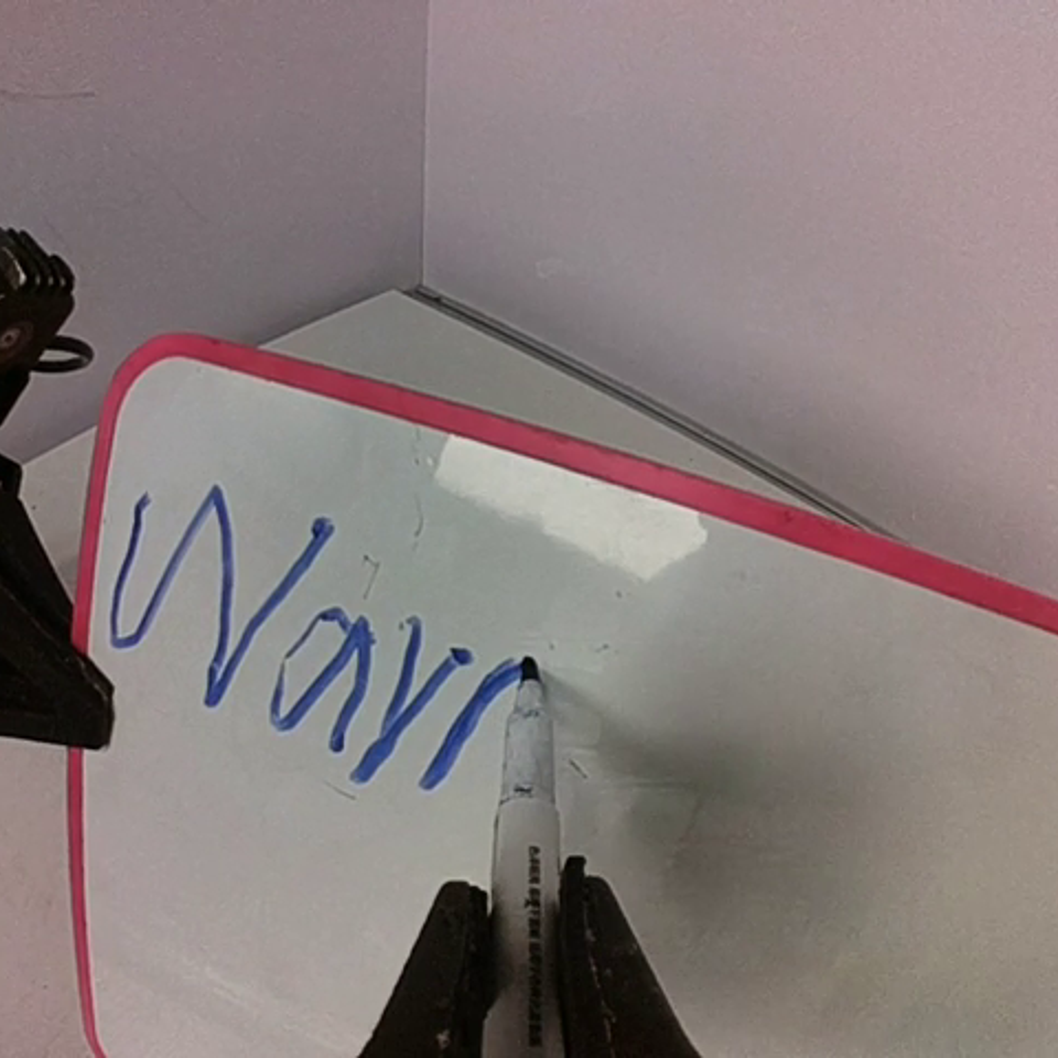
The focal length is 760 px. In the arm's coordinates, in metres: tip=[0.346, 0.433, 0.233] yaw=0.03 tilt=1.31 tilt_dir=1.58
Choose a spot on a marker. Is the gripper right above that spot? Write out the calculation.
Marker: at (523, 1019)
Spot straight below the gripper: (536, 908)
Offset right in the picture ≈ -0.003 m
Offset up in the picture ≈ -0.019 m
Picture right, in the arm's axes = (cos(yaw), sin(yaw)) = (cos(0.03), sin(0.03)) = (1.000, 0.030)
Picture up, in the arm's axes = (-sin(yaw), cos(yaw)) = (-0.030, 1.000)
Move = offset right × picture right + offset up × picture up = -0.003 × (1.000, 0.030) + (-0.019) × (-0.030, 1.000) = (-0.002, -0.019) m
New position = tip + move = (0.346, 0.433) + (-0.002, -0.019) = (0.344, 0.414) m
Length of the move = √((-0.002)² + (-0.019)²) = 0.019 m
Lined up (within 0.02 m)? 0.019 < 0.02, so yes
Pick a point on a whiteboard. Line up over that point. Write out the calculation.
Whiteboard: at (900, 805)
Spot straight below the gripper: (536, 908)
Offset right in the picture ≈ 0.071 m
Offset up in the picture ≈ 0.021 m
Picture right, in the arm's axes = (cos(yaw), sin(yaw)) = (cos(0.03), sin(0.03)) = (1.000, 0.030)
Picture up, in the arm's axes = (-sin(yaw), cos(yaw)) = (-0.030, 1.000)
Move = offset right × picture right + offset up × picture up = 0.071 × (1.000, 0.030) + 0.021 × (-0.030, 1.000) = (0.070, 0.023) m
New position = tip + move = (0.346, 0.433) + (0.070, 0.023) = (0.416, 0.456) m
Length of the move = √(0.070² + 0.023²) = 0.074 m
Lined up to begin with (within 0.02 m)? 0.074 ≥ 0.02, so no
